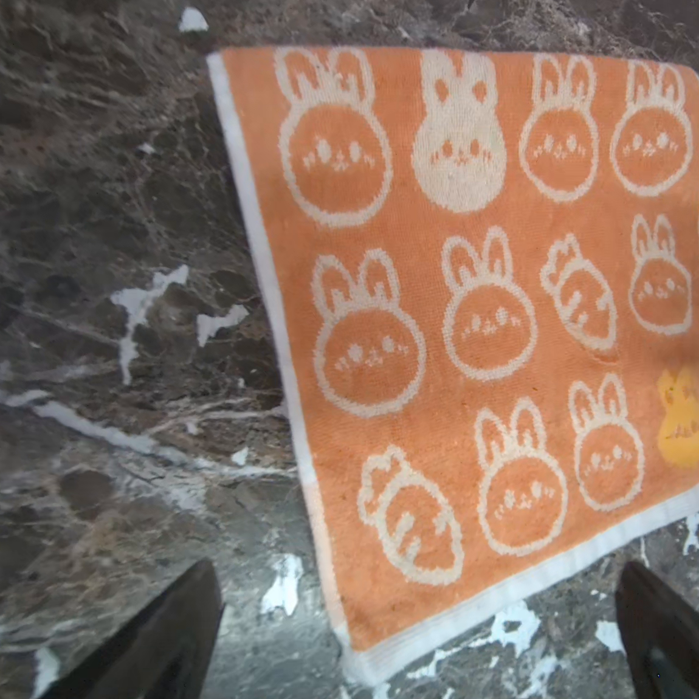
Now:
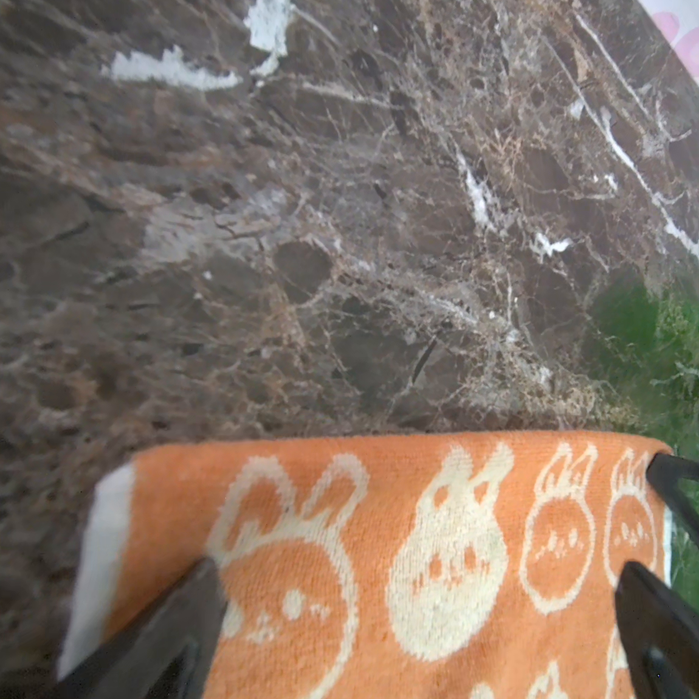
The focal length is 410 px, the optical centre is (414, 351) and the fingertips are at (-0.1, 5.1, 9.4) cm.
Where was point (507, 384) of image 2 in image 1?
[546, 28]
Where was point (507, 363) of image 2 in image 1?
[545, 12]
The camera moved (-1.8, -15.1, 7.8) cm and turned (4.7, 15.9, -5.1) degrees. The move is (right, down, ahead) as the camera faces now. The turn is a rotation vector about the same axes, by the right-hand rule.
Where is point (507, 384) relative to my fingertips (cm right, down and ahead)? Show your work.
Same point in image 1: (546, 28)
Lens distortion: small, but non-square pixels can throw off triangulation
Depth ≈ 16.6 cm
Right of the camera = (x − centre x) × depth / focal length = (507 − 414) × 16.6 / 410 = 3.8 cm
Down from the camera = (y − centre y) × depth / focal length = (384 − 351) × 16.6 / 410 = 1.3 cm
Offset = (right, down, depth) − fingertips = (3.8, 1.3, 16.6) − (-0.1, 5.1, 9.4) = (3.9, -3.8, 7.2) cm
If I closed now, would that point be between the fingertips? no
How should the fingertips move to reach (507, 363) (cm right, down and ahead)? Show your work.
Same point in image 1: (545, 12)
Lens distortion: small, but non-square pixels can throw off triangulation
Depth ≈ 16.6 cm
Right of the camera = (x − centre x) × depth / focal length = (507 − 414) × 16.6 / 410 = 3.8 cm
Down from the camera = (y − centre y) × depth / focal length = (363 − 351) × 16.6 / 410 = 0.5 cm
Offset = (right, down, depth) − fingertips = (3.8, 0.5, 16.6) − (-0.1, 5.1, 9.4) = (3.9, -4.6, 7.2) cm
If I closed now, would that point be between the fingertips? no
